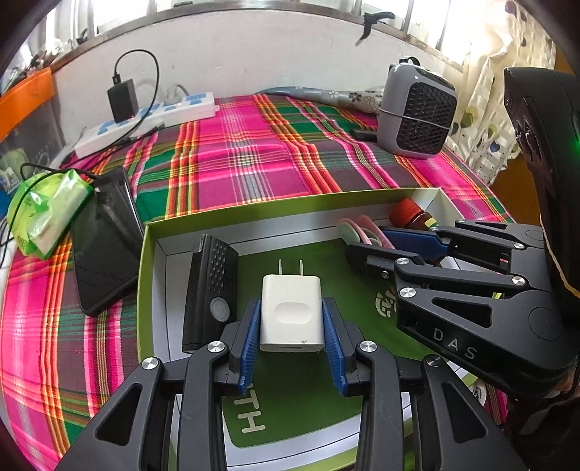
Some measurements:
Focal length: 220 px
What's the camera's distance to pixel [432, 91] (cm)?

17.7 cm.

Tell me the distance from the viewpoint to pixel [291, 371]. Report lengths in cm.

10.7 cm.

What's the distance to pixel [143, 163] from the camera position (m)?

0.204 m.

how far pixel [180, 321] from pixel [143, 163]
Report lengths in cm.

19.5 cm.

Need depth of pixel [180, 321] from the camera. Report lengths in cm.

11.6 cm.

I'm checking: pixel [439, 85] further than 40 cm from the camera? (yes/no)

No.

